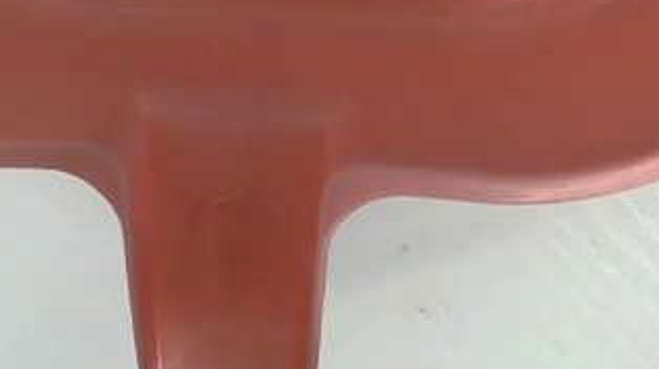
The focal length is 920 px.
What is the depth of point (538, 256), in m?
0.182
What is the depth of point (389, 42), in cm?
12.2
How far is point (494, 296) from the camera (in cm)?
19.6
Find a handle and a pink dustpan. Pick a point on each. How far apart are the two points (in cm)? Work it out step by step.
Handle: pixel (225, 210), depth: about 11.6 cm
Pink dustpan: pixel (275, 5), depth: about 12.5 cm
Gap in the image plane: about 3.0 cm
Depth gap = 12.5 - 11.6 = 0.9 cm
Distance = sqrt(gap in the image plane^2 + depth gap^2) = sqrt(3.0^2 + 0.9^2) = 3.1 cm
